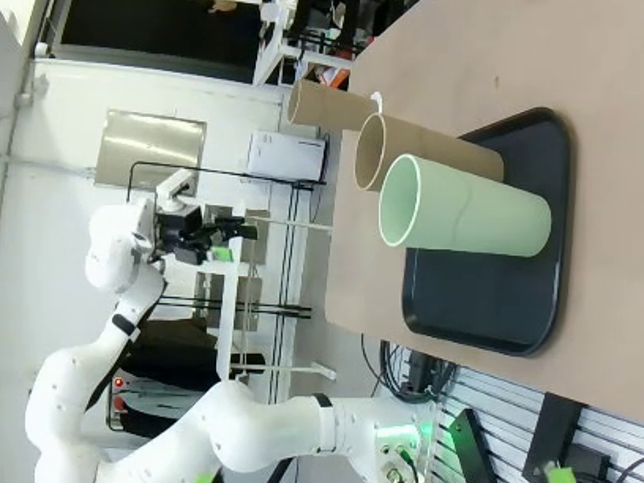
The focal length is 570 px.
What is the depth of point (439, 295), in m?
0.75
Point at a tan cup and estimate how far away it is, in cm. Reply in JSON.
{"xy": [385, 136], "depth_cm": 55.6}
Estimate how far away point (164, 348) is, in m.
3.97
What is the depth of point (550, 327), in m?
0.52
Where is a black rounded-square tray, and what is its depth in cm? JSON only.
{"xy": [494, 302], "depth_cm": 62.9}
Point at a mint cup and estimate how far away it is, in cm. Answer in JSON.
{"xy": [441, 207], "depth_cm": 48.4}
